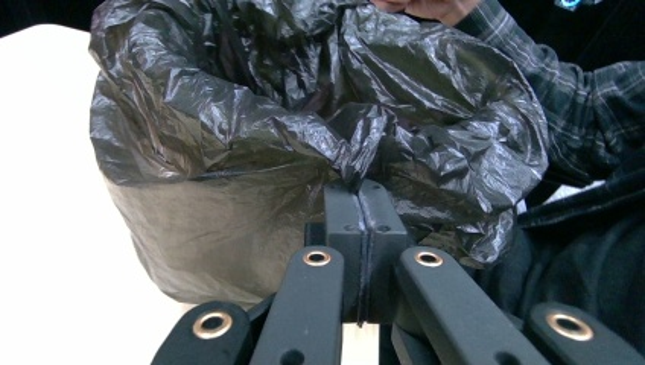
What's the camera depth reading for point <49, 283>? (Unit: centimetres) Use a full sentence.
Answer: In camera coordinates, point <49, 283> has a depth of 26.5 centimeters.
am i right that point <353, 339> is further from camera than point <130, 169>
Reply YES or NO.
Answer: YES
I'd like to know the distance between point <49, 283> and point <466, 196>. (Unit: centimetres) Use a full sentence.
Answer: The straight-line distance between point <49, 283> and point <466, 196> is 31.8 centimeters.
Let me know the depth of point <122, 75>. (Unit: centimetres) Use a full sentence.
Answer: The distance from the camera to point <122, 75> is 16.1 centimeters.
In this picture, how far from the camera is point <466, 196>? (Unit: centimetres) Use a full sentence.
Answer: Point <466, 196> sits 14.0 centimeters from the camera.
